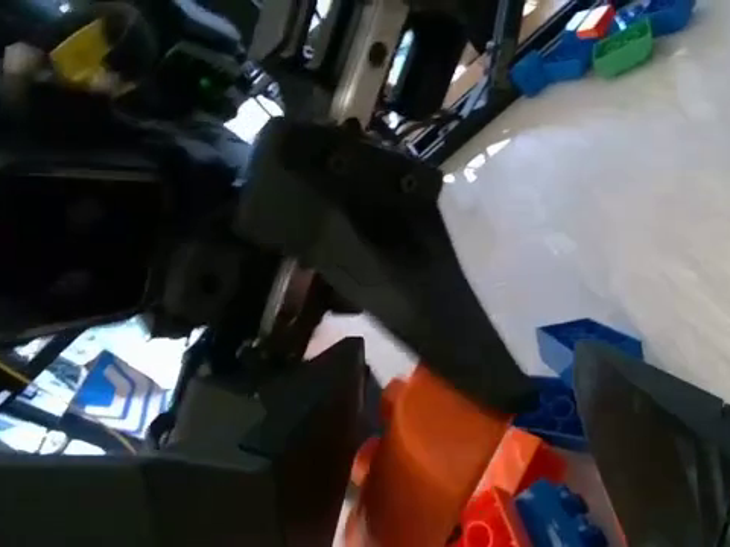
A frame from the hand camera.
estimated depth of the spot at [648, 265] ... 0.282 metres
the spot at [581, 198] z distance from camera ... 0.357 metres
line length the spot at [540, 444] to the spot at [651, 211] ... 0.177 metres
farther from viewpoint the spot at [490, 207] vs the spot at [531, 328] ... The spot at [490, 207]
closer to camera (the spot at [540, 444] vs the spot at [709, 205]) ... The spot at [540, 444]
sensor-to-spot at [651, 211] distance ... 0.303 metres
point-to-point distance the spot at [709, 205]–the spot at [490, 207] ... 0.183 metres
the spot at [531, 328] distance from the spot at [581, 198] ... 0.114 metres
